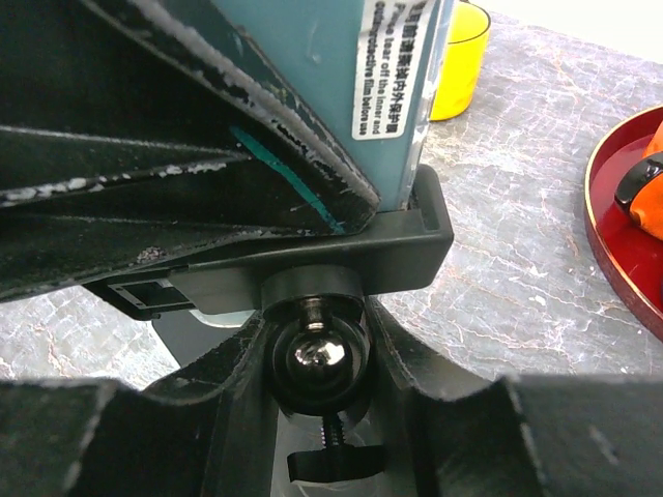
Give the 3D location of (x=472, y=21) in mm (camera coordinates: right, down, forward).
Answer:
(136, -216, 380)

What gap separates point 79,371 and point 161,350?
0.06 m

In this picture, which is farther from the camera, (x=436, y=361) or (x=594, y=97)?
(x=594, y=97)

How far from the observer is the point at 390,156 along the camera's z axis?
0.08m

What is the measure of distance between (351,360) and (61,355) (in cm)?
29.9

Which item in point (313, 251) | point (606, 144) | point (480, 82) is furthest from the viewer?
point (480, 82)

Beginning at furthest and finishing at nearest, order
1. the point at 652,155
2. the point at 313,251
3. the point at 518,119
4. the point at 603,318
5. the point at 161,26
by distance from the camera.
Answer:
1. the point at 518,119
2. the point at 603,318
3. the point at 652,155
4. the point at 313,251
5. the point at 161,26

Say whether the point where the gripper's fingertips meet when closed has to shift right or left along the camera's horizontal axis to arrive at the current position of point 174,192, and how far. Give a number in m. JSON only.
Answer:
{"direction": "left", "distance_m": 0.023}

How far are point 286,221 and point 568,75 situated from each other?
491 millimetres

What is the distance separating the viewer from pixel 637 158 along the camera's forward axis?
355mm

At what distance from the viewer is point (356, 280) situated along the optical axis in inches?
4.22

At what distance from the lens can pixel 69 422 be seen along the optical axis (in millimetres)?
32

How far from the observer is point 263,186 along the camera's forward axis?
0.230ft

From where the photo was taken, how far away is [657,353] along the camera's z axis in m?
0.26

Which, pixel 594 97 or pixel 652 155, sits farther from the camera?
pixel 594 97

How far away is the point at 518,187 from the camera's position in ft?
1.16

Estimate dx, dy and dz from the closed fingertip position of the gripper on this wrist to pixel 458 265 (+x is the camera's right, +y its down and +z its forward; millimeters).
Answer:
(101, -8, 163)

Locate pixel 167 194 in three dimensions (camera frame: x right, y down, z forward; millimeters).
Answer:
(-26, -9, 66)

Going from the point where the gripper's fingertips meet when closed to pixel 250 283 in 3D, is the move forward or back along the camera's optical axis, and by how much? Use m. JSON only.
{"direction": "back", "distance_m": 0.041}

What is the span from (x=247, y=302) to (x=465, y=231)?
0.832 ft

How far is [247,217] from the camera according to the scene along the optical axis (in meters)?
0.08

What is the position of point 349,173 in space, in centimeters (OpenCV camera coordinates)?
(0.4, -1.4, 7.4)

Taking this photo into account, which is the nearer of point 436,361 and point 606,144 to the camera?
point 436,361

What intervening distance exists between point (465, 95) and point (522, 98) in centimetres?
7.7

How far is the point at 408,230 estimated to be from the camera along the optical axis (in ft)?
0.31

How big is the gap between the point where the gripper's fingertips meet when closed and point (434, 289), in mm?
173

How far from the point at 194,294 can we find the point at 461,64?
1.141 feet
